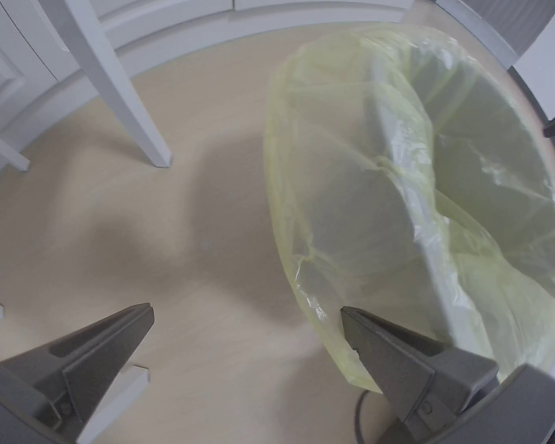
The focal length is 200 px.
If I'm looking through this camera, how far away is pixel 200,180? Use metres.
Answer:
Approx. 0.293 m.
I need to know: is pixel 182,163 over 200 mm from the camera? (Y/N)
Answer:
Y.
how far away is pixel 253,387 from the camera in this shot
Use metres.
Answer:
Approx. 0.238 m.
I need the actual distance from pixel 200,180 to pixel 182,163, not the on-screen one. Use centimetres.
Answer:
Approx. 4.6 cm.
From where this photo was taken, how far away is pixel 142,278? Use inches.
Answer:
Approx. 9.7 in.
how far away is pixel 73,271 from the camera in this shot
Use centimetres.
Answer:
Approx. 22.3 cm.
